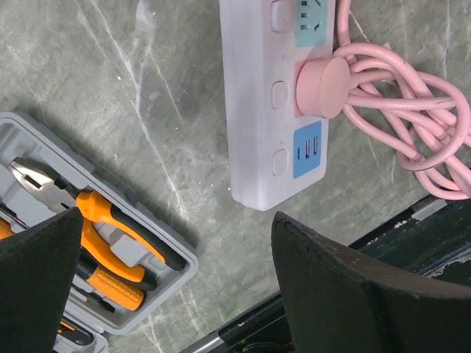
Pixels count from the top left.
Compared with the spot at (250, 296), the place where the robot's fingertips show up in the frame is higher.
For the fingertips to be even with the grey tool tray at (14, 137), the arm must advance 0.10 metres.
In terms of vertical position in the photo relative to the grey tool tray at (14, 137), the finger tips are further down.
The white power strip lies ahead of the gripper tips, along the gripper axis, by 0.09 metres.
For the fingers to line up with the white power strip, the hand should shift 0.05 metres right.
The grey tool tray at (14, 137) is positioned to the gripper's left.
